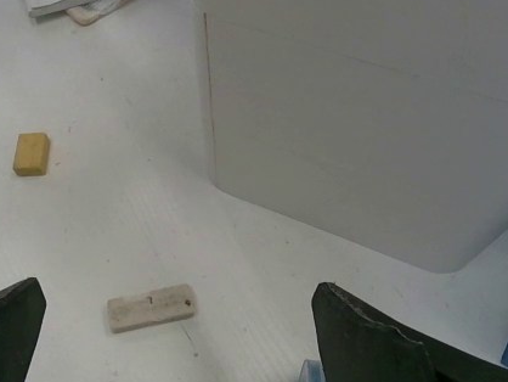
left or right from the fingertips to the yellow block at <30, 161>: Left
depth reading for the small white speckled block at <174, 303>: 12 inches
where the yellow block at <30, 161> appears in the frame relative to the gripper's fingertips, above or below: Above
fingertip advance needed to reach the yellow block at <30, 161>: 8 inches
